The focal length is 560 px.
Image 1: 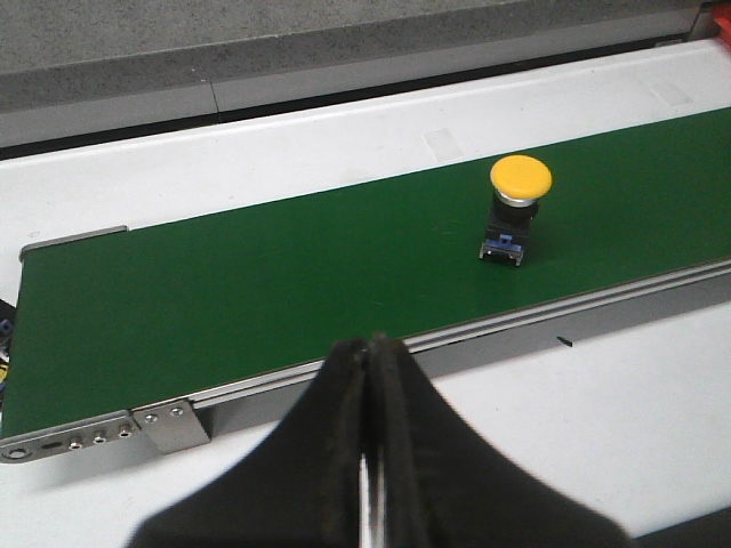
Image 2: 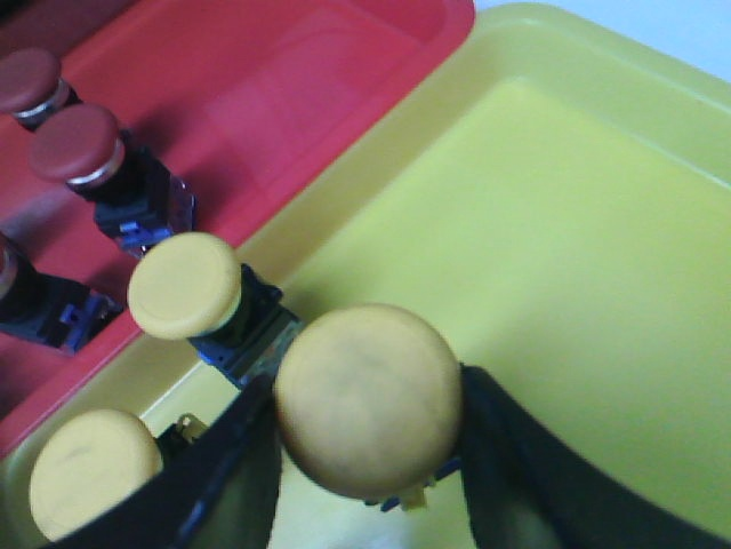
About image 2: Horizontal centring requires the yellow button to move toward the right.
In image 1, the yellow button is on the right.
